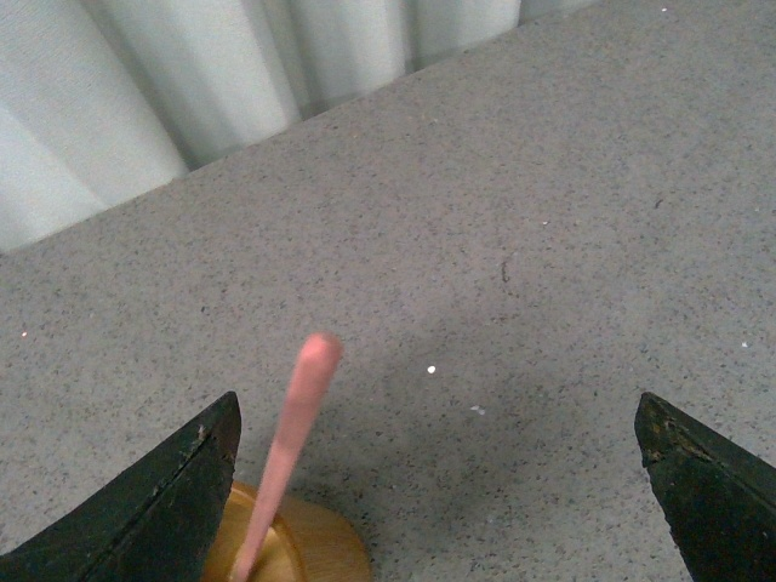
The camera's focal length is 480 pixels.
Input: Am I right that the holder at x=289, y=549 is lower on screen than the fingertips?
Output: yes
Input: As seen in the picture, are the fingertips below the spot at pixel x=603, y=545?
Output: no
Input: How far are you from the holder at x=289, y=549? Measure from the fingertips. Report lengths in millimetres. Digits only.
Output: 87
